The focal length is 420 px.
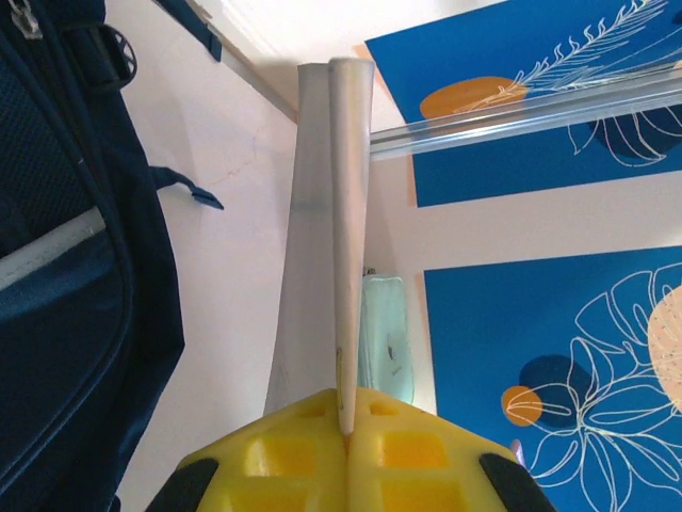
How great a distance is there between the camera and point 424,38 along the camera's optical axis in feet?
1.594

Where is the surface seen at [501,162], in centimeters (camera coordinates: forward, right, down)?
(70.0, 26.8, -15.5)

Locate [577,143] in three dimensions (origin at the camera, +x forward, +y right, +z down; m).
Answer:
(0.662, 0.375, -0.178)

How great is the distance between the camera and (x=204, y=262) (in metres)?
0.363

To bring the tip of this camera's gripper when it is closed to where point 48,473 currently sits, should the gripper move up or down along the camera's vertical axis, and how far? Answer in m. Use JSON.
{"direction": "down", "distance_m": 0.051}

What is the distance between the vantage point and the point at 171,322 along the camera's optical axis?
0.234m

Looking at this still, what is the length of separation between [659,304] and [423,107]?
1.503 ft

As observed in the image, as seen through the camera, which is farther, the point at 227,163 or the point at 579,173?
the point at 579,173

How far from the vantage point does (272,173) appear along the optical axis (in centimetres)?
50.3

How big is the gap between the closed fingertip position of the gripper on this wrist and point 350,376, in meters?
0.024

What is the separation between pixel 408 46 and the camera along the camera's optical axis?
498mm

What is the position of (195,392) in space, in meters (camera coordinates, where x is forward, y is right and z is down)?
(0.333, -0.117, 0.109)

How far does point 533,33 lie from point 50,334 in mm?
556

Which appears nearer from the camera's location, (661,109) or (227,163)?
(227,163)

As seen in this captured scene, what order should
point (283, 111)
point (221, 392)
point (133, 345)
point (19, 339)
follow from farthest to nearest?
1. point (283, 111)
2. point (221, 392)
3. point (133, 345)
4. point (19, 339)

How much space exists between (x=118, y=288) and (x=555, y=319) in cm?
64.2

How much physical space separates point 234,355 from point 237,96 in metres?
0.268

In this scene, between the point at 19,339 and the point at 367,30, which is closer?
the point at 19,339

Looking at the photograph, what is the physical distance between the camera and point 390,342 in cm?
59.9

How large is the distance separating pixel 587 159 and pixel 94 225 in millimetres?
700

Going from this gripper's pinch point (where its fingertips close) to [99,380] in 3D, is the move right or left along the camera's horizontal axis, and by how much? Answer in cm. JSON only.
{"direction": "left", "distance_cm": 10.7}

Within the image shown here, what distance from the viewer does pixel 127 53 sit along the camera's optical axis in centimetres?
23.1

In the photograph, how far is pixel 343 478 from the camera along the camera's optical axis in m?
0.062

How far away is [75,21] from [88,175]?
0.084 meters

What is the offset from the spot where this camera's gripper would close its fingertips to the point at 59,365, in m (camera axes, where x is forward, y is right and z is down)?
(0.071, -0.114, 0.009)

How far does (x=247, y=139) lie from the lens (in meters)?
0.457

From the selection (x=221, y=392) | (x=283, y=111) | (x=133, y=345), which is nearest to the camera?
(x=133, y=345)
